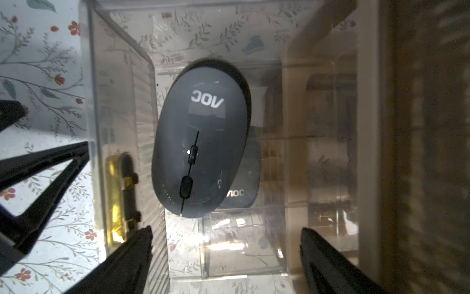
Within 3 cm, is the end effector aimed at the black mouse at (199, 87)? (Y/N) N
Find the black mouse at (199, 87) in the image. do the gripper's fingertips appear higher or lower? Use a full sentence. In the image, the gripper's fingertips appear lower than the black mouse at (199, 87).
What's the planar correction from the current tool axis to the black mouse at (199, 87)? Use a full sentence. The alignment correction needed for the black mouse at (199, 87) in the gripper's own frame is 2.0 cm to the left and 7.1 cm up.
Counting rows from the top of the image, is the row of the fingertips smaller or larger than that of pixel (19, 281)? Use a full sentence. The row number is smaller for the fingertips.
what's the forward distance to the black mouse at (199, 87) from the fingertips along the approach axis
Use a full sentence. Ignoring sideways offset, the black mouse at (199, 87) is ahead of the fingertips along the gripper's pointing direction by 5.1 cm.
